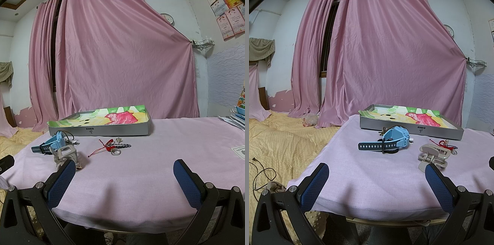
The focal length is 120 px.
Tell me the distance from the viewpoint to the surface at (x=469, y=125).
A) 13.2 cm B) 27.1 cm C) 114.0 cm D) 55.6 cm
C
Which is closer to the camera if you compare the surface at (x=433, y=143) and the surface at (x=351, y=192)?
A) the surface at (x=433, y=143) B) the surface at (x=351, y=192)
B
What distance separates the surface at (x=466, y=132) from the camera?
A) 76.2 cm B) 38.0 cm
B
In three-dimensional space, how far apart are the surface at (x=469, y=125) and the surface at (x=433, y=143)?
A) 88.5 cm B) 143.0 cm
B
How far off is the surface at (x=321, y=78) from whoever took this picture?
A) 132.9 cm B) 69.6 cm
A
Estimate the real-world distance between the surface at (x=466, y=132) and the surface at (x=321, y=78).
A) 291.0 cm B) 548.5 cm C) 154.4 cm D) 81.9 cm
C
